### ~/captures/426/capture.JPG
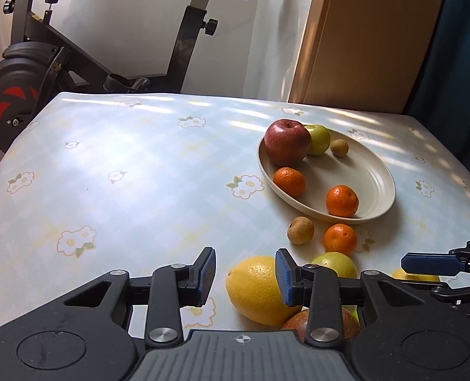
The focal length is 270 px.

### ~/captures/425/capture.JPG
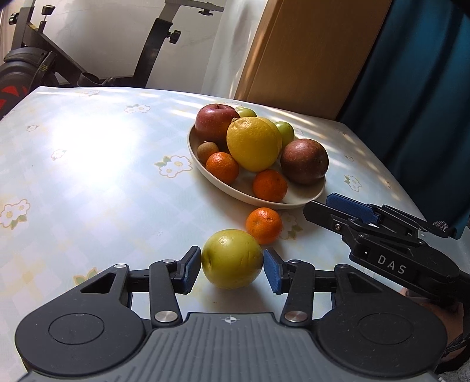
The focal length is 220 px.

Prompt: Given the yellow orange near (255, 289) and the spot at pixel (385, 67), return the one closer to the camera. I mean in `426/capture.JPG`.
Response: The yellow orange near (255, 289)

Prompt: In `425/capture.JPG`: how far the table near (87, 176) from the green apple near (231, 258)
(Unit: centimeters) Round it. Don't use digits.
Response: Nineteen centimetres

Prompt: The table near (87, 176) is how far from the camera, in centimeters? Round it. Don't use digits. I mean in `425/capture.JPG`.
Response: Twenty-one centimetres

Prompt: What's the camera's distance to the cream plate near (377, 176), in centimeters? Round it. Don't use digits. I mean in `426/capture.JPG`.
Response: Thirty-seven centimetres

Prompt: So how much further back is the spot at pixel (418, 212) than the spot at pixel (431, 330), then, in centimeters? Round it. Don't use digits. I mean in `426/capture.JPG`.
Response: Twenty-nine centimetres

